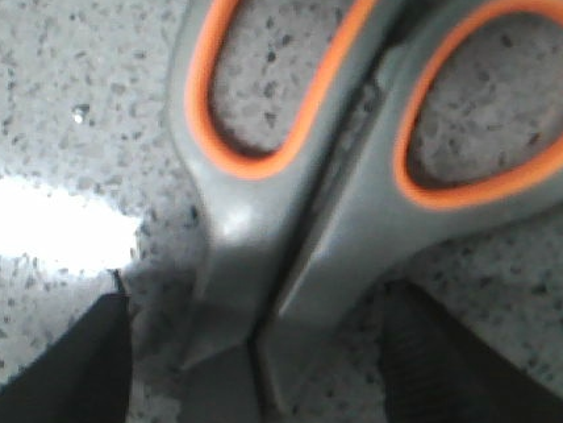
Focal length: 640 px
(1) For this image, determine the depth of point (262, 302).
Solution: about 4.5 in
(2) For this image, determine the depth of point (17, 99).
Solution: about 4.7 in
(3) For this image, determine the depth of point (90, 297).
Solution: about 4.9 in
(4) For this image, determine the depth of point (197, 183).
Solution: about 4.4 in
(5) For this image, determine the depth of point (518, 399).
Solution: about 3.1 in
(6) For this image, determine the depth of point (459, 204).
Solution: about 4.4 in
